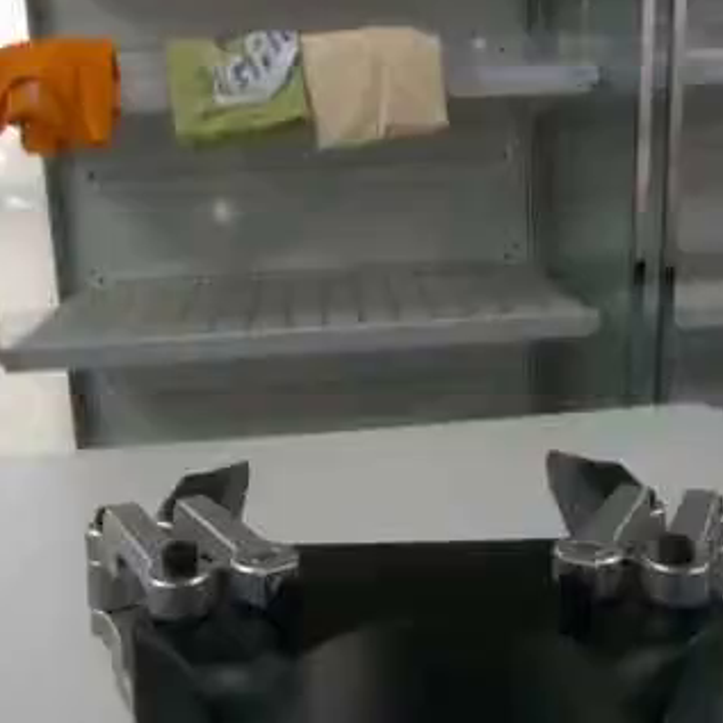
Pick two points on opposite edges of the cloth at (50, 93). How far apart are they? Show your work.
Actual size ≈ 15.2 cm
Edge pixels: (50, 39), (50, 153)
Apparent size = 153 - 39 = 114 px
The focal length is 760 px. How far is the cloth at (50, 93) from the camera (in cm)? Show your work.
Depth = focal length * actual size / apparent size = 760 * 15.2 / 114 = 101.3 cm
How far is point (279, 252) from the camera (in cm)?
147.0
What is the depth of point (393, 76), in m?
1.054
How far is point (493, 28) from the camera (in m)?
1.426
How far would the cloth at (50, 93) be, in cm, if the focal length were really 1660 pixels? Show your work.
Depth = focal length * actual size / apparent size = 1660 * 15.2 / 114 = 221.3 cm
